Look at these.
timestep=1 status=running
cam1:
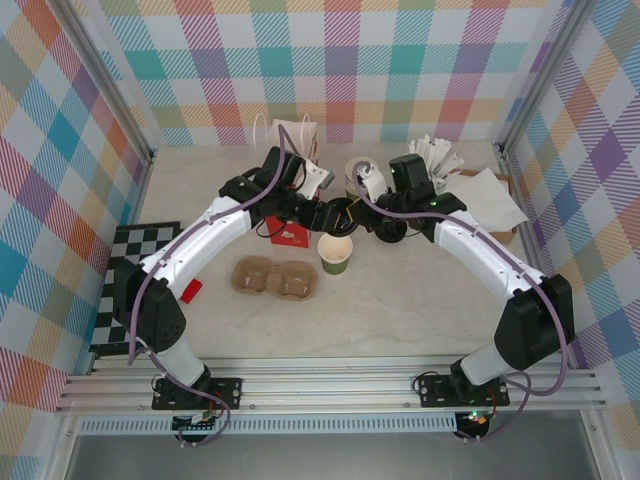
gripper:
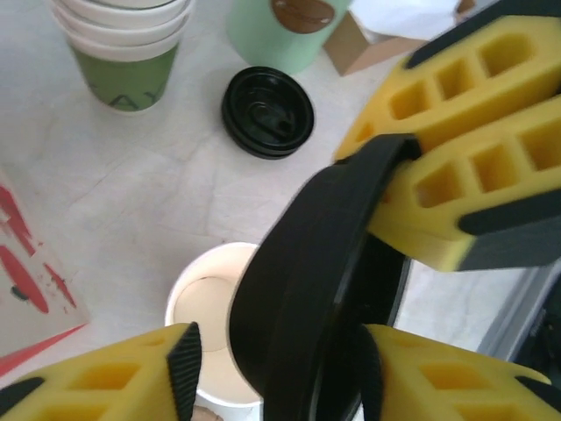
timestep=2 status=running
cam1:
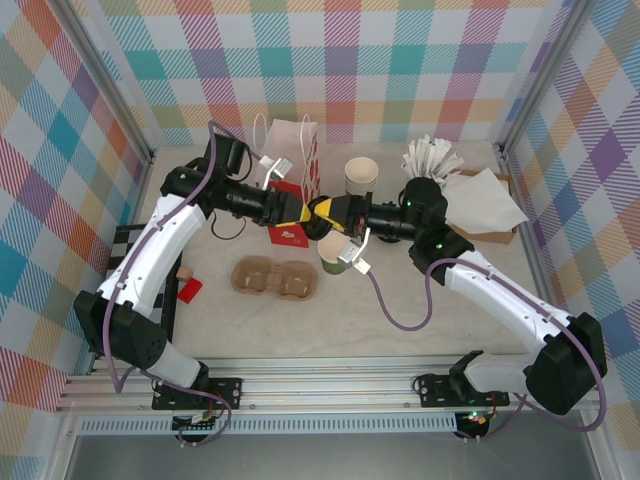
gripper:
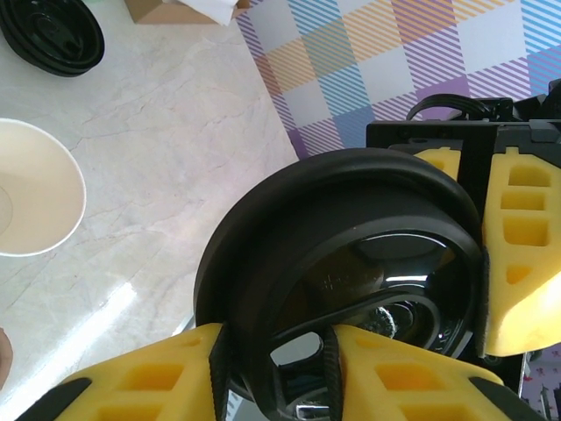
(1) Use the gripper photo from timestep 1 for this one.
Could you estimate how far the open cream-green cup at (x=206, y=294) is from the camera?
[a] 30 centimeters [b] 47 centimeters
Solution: [a] 30 centimeters
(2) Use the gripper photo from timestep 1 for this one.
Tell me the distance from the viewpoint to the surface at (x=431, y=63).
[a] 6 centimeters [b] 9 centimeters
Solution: [b] 9 centimeters
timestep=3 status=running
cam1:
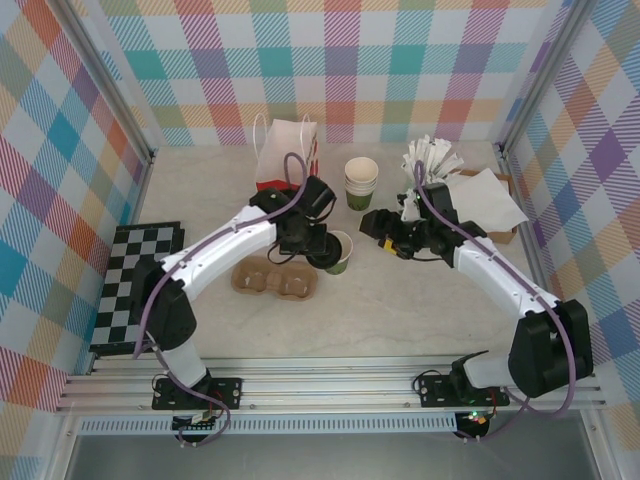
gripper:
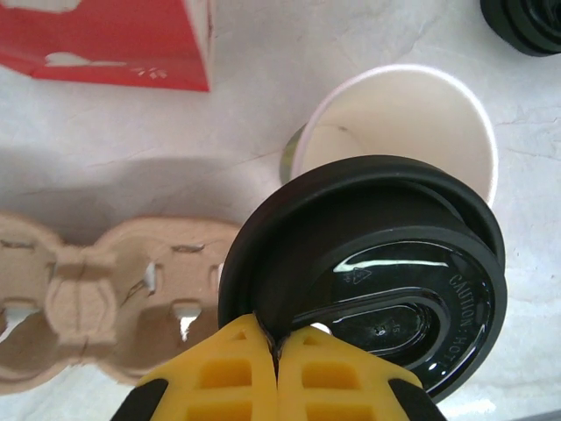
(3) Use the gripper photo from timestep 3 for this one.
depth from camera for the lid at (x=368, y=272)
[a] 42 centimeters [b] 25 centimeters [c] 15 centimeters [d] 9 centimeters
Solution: [d] 9 centimeters
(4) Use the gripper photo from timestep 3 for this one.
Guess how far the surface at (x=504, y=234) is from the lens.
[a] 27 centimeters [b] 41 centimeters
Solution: [a] 27 centimeters
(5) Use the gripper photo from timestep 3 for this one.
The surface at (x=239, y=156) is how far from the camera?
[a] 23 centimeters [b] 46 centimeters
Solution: [a] 23 centimeters
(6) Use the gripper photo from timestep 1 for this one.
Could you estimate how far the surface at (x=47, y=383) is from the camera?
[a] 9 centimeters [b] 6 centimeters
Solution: [b] 6 centimeters
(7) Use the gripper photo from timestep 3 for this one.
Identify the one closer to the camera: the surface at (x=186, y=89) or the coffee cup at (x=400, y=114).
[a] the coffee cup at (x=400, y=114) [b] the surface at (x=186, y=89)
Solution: [a] the coffee cup at (x=400, y=114)
